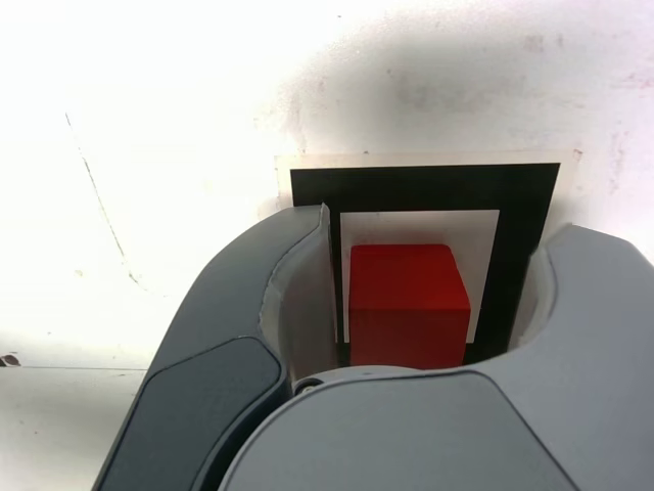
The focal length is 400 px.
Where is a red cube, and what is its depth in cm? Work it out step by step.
Location: (410, 306)
Endpoints: (348, 306), (469, 306)
Apparent size = 469 − 348 = 121 px
True size ≈ 3.8 cm
Distance from the camera = focal length × true size / apparent size = 400 × 3.8 / 121 = 12.6 cm
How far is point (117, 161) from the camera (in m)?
0.152
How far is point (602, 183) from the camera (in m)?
0.145
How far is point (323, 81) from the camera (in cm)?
13.3
